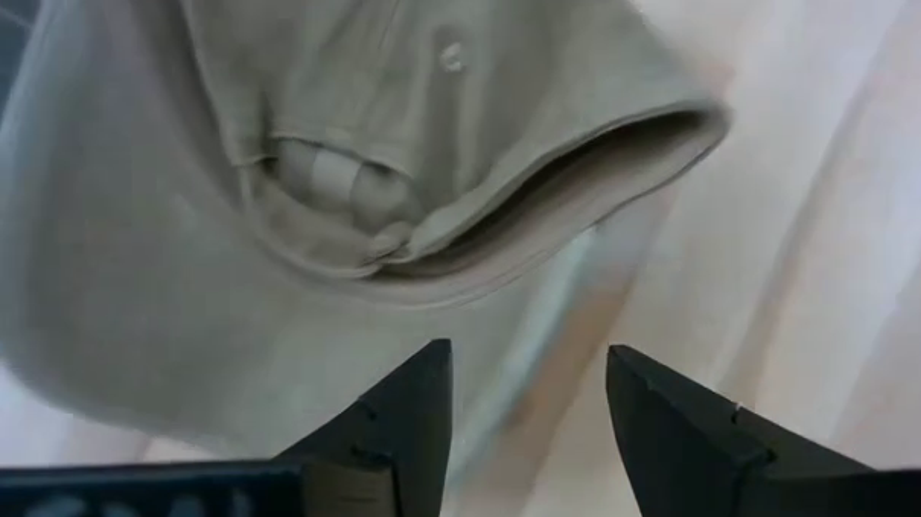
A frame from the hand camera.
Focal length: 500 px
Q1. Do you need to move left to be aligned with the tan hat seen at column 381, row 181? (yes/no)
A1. Yes.

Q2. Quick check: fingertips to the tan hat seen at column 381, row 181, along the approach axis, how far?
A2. Roughly 0.071 metres.

